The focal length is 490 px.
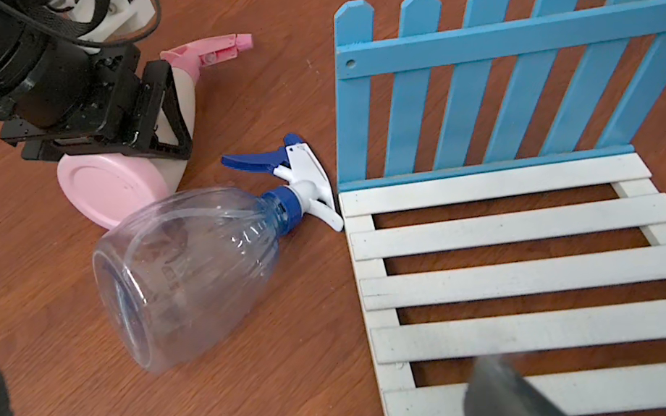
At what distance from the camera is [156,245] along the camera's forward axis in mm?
284

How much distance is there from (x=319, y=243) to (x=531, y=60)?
0.606ft

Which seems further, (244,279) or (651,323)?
(651,323)

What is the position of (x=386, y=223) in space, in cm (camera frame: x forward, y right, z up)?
(39.0, 3.7, -0.8)

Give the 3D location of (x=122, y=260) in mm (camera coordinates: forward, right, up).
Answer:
(274, -122, -28)

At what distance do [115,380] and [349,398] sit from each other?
153 mm

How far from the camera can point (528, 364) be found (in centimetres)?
34.2

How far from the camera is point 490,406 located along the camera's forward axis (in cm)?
10.2

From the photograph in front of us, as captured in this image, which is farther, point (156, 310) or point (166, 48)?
point (166, 48)

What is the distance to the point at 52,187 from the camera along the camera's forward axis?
0.410 meters

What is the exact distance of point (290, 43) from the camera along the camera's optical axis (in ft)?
1.662

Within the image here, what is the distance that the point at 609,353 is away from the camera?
0.348 metres

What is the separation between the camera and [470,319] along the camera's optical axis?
0.345 m

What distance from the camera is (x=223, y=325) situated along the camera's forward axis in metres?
0.315

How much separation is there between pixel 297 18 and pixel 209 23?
10.2cm

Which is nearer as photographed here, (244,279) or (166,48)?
(244,279)

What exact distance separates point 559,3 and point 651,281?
0.605 ft

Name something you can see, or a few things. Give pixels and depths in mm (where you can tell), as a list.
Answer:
- shelf rack [549, 327]: 345 mm
- clear bottle [187, 282]
